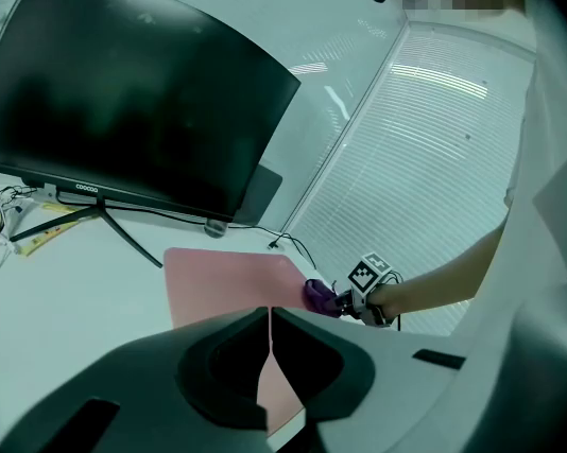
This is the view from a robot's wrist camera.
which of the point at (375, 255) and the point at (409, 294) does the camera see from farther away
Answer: The point at (375, 255)
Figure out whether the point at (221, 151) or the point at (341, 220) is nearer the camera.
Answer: The point at (221, 151)
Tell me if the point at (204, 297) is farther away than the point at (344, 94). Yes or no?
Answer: No
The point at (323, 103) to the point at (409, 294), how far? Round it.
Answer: 28 inches
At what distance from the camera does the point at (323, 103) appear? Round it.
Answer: 22 inches
